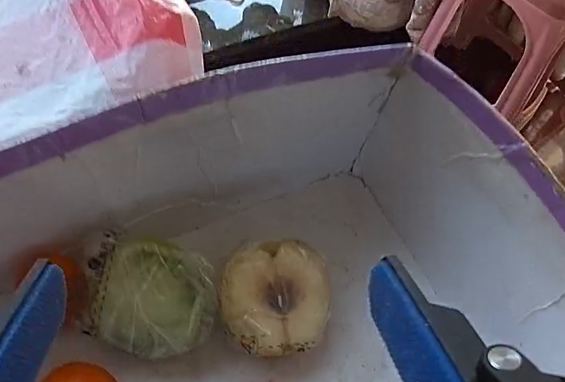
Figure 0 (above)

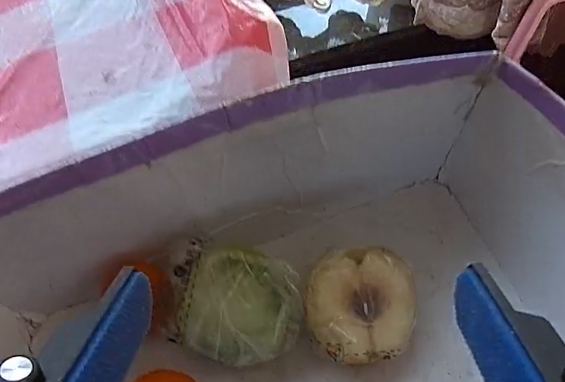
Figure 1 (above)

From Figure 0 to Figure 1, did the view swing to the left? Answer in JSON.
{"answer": "yes"}
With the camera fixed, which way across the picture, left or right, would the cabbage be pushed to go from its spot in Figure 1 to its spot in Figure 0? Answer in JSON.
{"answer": "left"}
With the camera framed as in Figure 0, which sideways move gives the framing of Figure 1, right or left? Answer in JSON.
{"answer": "left"}
